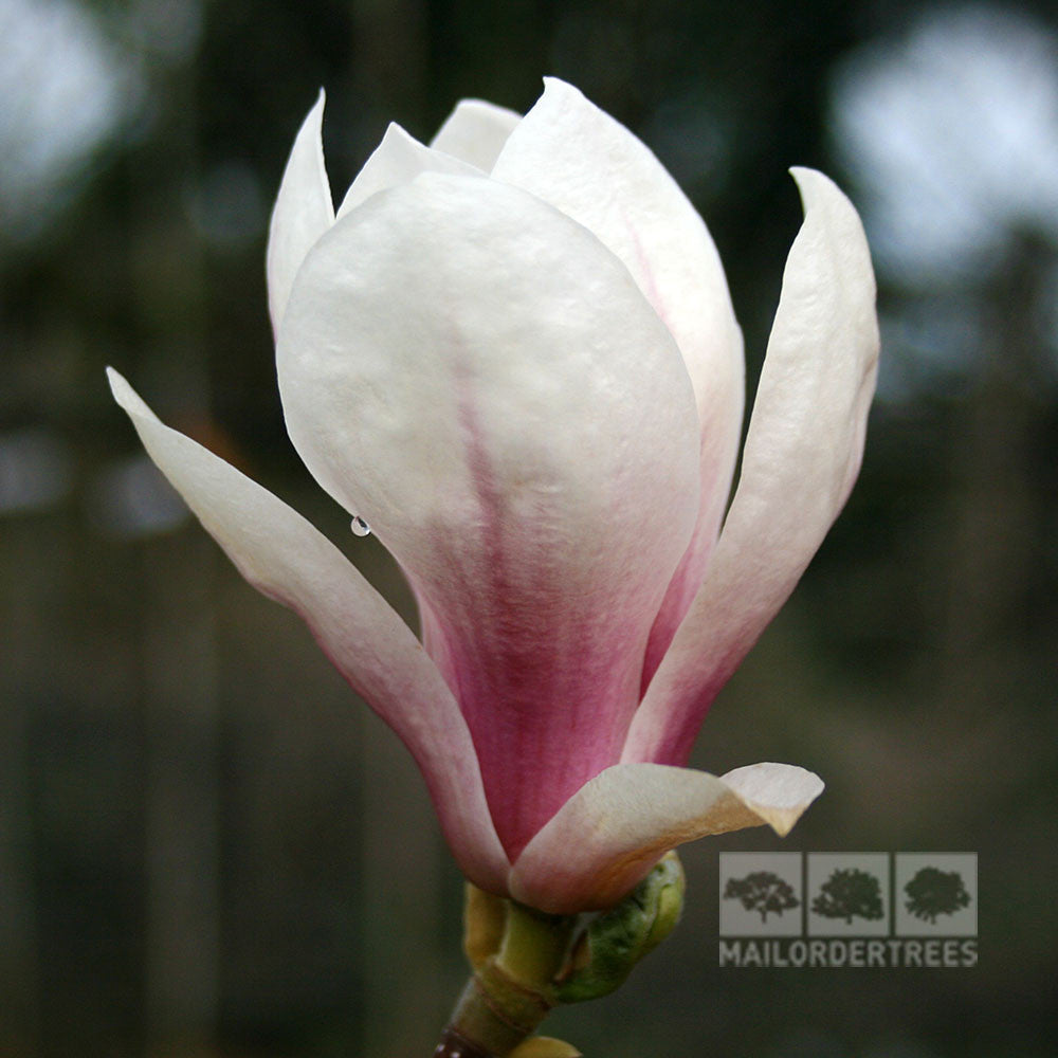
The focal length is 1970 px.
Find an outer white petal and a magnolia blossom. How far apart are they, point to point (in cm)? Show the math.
Outer white petal: at (499, 459), depth ~ 24.1 cm
Magnolia blossom: at (549, 474), depth ~ 24.1 cm
Gap in the image plane ~ 0.6 cm
Depth gap = 24.1 - 24.1 = 0.0 cm
Distance = sqrt(gap in the image plane**2 + depth gap**2) = sqrt(0.6**2 + 0.0**2) = 0.6 cm
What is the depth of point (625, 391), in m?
0.238
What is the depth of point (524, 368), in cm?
23.6
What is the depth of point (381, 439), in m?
0.243
